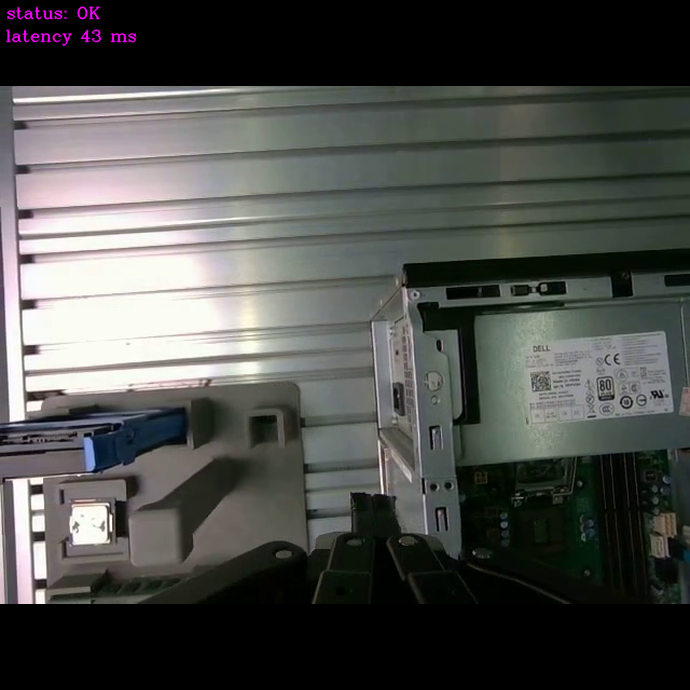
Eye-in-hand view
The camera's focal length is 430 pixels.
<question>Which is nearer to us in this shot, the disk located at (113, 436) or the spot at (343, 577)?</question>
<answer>spot at (343, 577)</answer>
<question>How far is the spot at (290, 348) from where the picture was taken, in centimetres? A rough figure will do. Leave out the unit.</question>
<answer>37</answer>
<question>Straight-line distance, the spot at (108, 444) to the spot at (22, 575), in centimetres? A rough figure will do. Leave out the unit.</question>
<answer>26</answer>
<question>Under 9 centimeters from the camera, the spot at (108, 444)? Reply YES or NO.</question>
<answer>NO.</answer>
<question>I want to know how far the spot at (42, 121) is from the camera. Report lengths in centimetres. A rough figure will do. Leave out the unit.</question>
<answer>37</answer>
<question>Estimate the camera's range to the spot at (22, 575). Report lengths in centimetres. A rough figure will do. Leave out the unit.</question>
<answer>36</answer>
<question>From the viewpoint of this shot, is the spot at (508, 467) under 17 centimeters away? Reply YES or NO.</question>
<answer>NO.</answer>
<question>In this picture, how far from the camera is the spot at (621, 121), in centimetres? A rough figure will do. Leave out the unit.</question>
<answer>39</answer>
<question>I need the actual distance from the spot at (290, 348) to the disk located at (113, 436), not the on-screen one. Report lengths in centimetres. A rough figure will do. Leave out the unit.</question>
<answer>18</answer>
